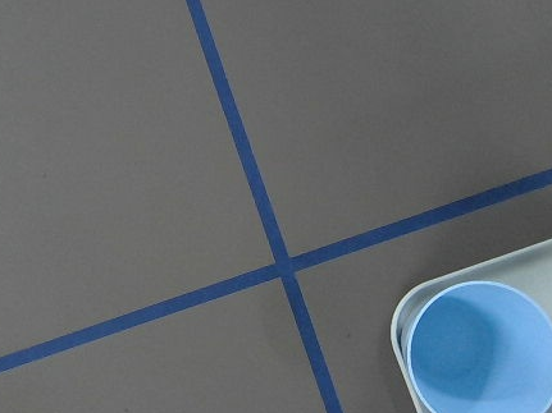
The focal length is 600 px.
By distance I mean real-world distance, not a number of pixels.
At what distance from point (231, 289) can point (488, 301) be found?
161 mm

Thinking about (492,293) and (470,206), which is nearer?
(492,293)

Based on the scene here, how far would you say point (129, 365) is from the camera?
0.401 metres

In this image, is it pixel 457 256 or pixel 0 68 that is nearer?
pixel 457 256

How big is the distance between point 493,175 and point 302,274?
143mm

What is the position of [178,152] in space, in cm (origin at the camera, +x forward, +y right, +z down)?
(42.0, -6.9, -3.8)

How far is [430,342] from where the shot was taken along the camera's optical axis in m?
0.392

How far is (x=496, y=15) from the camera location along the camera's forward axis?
0.425m

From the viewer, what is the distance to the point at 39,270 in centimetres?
41.2

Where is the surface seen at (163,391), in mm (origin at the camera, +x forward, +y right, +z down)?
(398, -76, 126)

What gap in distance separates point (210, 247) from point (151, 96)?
119mm

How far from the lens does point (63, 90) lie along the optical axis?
43.0cm

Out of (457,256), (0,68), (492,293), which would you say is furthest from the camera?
(0,68)

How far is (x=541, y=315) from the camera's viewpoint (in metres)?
0.321

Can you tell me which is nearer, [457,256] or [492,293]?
[492,293]

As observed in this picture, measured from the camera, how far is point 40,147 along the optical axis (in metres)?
0.425

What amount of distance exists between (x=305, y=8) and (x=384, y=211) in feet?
0.515

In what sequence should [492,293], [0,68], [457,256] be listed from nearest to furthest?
[492,293] < [457,256] < [0,68]

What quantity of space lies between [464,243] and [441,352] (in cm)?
7.3

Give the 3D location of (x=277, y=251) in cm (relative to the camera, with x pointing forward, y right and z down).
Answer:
(40.8, 0.1, 3.1)

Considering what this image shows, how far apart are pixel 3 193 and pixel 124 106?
11.0cm

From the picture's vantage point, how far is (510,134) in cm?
41.3

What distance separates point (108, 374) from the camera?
40.0 centimetres
